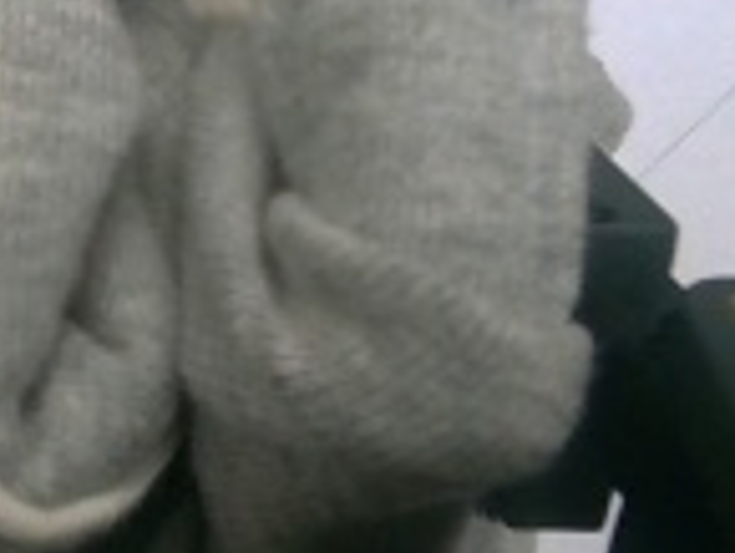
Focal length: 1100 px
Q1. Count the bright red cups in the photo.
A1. There are no bright red cups in the photo.

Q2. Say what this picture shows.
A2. The picture shows a blurry close-up of folded, bunched grey knit fabric with dark objects beside it against a pale background.

Q3. what is distance between the spot at [271, 240] and the spot at [114, 200]
A3. They're about 1.5 cm apart.

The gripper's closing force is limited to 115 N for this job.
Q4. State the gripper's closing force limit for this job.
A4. The closing force limit is 115 N.

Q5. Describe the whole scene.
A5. Soft grey knit fabric hangs in thick folds and fills most of the view, with a pale edge showing at the lower left. On the right, dark angular shapes sit behind it against a pale surface with a thin dark line. The image is blurry, so fine details are hard to make out.

